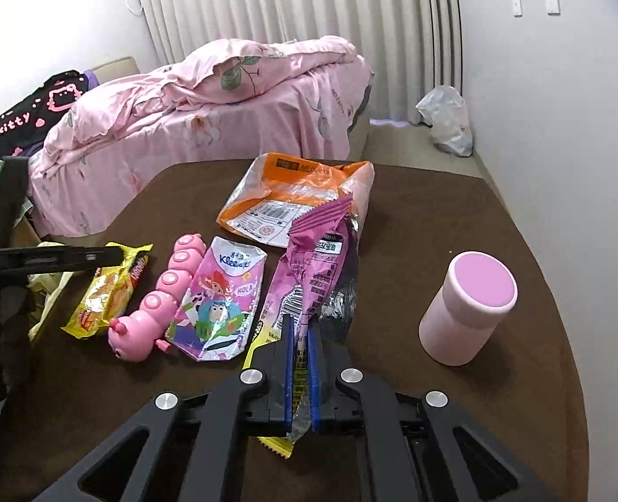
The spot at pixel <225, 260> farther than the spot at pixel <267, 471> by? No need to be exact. 12 cm.
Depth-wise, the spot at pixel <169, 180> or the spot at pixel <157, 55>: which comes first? The spot at pixel <169, 180>.
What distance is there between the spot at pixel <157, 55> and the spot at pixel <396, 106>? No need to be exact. 239 cm.
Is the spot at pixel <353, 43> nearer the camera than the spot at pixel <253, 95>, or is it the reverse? The spot at pixel <253, 95>.
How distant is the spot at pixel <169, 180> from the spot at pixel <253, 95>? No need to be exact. 21 cm.
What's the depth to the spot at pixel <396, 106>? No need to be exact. 188 cm.
